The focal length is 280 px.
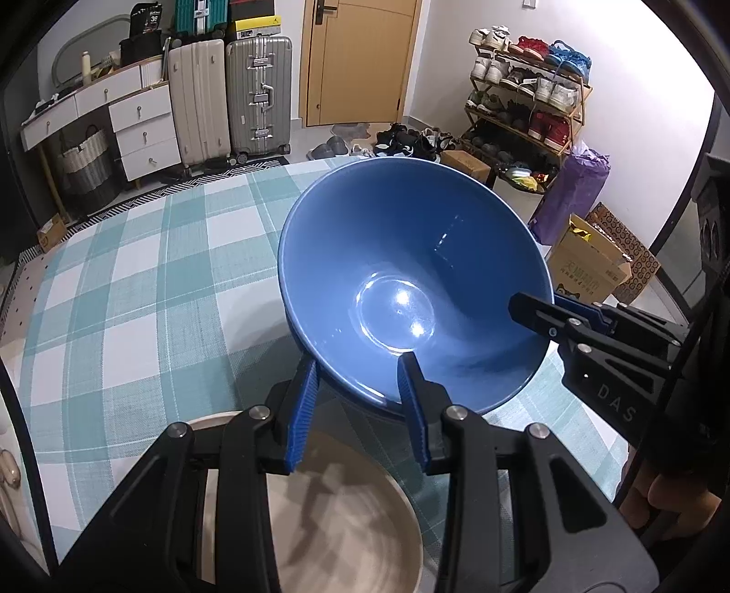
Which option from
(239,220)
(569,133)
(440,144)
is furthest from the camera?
(440,144)

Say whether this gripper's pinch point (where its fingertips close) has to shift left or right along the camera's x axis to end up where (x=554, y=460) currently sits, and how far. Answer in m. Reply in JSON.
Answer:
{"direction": "right", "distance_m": 0.055}

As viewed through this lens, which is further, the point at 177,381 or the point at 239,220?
the point at 239,220

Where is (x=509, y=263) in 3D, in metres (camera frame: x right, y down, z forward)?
(0.122, -0.017, 0.200)

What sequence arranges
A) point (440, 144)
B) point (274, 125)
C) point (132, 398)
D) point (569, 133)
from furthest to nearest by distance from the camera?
point (440, 144) → point (274, 125) → point (569, 133) → point (132, 398)

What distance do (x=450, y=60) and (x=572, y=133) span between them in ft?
5.134

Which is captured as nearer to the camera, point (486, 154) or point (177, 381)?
point (177, 381)

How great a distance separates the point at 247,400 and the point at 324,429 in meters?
0.082

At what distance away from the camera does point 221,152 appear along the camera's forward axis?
164.0 centimetres

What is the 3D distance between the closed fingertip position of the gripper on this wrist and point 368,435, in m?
0.159

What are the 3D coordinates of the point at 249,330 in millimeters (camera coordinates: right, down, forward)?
(-124, 52, 304)

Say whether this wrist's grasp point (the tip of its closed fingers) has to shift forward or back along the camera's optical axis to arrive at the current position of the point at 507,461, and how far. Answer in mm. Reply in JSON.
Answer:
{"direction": "back", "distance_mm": 68}

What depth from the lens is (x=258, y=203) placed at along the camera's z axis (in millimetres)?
472

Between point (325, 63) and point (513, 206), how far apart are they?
213.9 centimetres

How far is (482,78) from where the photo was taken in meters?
1.374

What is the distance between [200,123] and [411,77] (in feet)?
7.502

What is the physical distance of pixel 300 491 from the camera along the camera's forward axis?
7.31 inches

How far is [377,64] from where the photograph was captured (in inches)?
86.96

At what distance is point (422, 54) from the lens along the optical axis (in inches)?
87.53

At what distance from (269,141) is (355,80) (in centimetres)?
130.5

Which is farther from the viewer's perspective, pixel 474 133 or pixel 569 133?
pixel 474 133

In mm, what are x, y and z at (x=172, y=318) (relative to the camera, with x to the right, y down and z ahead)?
(-234, 42, 297)

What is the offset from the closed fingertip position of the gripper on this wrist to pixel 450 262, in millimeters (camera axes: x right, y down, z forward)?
(79, -53, 96)

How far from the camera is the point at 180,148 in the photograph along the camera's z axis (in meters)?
1.454

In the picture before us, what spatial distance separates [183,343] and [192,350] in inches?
0.69

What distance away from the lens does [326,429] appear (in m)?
0.244

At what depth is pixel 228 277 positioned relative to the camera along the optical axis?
35.3 centimetres
